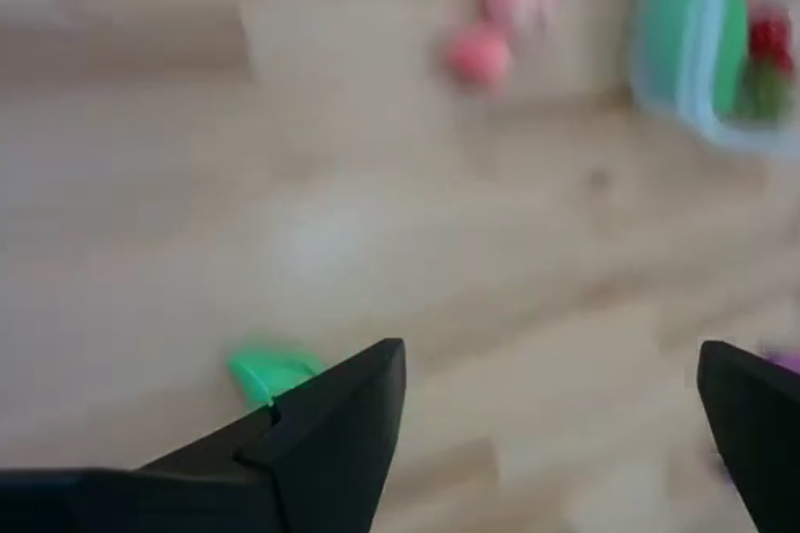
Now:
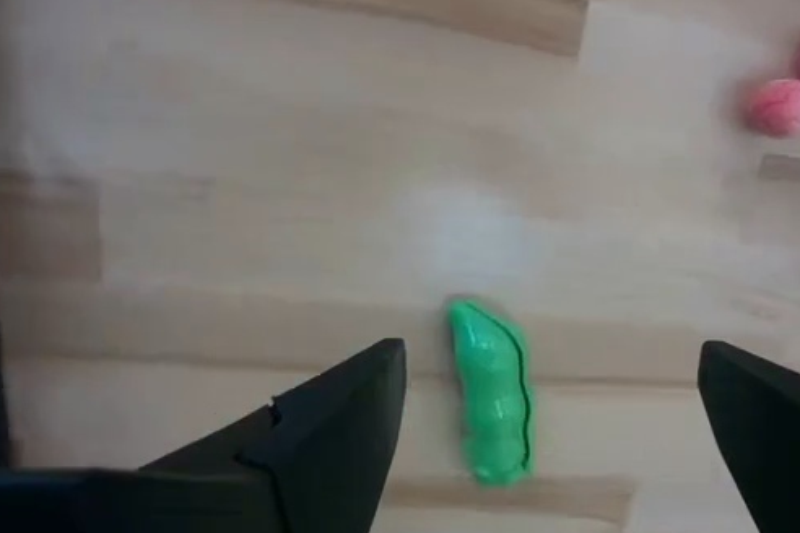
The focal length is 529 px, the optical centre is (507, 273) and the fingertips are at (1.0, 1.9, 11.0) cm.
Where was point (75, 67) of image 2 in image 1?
out of view
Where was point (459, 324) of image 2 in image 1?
[243, 374]
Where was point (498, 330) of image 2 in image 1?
[288, 363]
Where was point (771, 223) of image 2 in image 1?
[520, 163]
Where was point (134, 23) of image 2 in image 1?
out of view
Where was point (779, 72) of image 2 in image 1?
[470, 21]
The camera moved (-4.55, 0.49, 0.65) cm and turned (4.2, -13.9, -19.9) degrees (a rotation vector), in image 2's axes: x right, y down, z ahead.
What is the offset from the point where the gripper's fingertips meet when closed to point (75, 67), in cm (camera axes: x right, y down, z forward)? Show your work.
Same point in image 1: out of view, so can't triangulate
Depth by eye ~ 17.8 cm
Right of the camera ~ -14.8 cm
Down from the camera ~ -7.1 cm
Offset = (right, down, depth) - fingertips = (-14.8, -7.1, 17.8) - (1.0, 1.9, 11.0) = (-15.8, -9.0, 6.8) cm
Between the fingers? no
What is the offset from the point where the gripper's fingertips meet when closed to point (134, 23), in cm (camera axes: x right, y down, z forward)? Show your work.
Same point in image 1: out of view, so can't triangulate
Depth by eye ~ 17.8 cm
Right of the camera ~ -12.8 cm
Down from the camera ~ -8.6 cm
Offset = (right, down, depth) - fingertips = (-12.8, -8.6, 17.8) - (1.0, 1.9, 11.0) = (-13.8, -10.5, 6.8) cm
Between the fingers? no
